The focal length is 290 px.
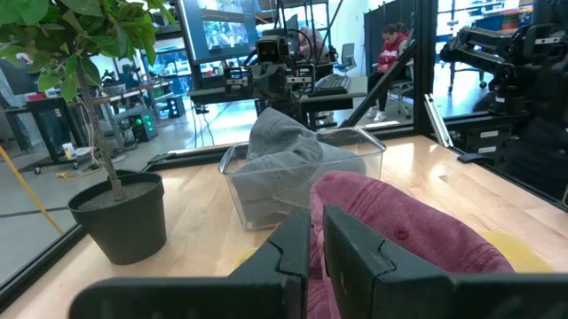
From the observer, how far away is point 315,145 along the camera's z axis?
0.46m

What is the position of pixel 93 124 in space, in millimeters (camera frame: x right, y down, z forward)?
(-248, -49, 367)

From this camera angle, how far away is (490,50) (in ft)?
2.58

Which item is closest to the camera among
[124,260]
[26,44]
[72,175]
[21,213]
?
[26,44]

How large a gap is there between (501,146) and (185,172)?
0.85 metres

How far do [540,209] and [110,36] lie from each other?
615 mm

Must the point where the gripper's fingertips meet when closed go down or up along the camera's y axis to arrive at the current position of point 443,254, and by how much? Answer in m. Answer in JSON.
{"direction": "down", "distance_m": 0.042}

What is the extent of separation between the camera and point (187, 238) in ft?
1.47

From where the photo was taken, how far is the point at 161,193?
1.356ft

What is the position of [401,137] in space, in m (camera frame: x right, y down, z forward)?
(0.305, -0.066, 0.761)

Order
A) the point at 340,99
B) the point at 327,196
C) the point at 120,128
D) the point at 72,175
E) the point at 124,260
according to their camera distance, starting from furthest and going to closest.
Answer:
the point at 120,128
the point at 72,175
the point at 340,99
the point at 124,260
the point at 327,196

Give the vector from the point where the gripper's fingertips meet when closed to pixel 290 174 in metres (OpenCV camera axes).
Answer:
(-0.004, -0.003, 0.303)

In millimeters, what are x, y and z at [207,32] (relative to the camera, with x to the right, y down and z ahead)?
(-362, -597, 1307)

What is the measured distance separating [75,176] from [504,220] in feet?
14.76

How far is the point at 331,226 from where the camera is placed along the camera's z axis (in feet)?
0.29

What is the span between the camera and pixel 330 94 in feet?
3.89

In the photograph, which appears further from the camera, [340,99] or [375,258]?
[340,99]

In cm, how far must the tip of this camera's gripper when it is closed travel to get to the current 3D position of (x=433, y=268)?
5.5

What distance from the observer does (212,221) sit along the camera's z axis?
485 millimetres

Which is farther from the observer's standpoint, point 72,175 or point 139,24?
point 72,175

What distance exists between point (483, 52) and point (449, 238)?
2.764 ft

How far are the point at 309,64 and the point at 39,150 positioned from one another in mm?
5285

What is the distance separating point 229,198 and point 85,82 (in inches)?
11.89

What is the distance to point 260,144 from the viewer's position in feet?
1.64

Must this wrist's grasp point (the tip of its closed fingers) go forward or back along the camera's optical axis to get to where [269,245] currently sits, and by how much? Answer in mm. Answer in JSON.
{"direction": "back", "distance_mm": 37}

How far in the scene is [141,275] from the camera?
38.0 cm

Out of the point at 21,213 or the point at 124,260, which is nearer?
the point at 124,260
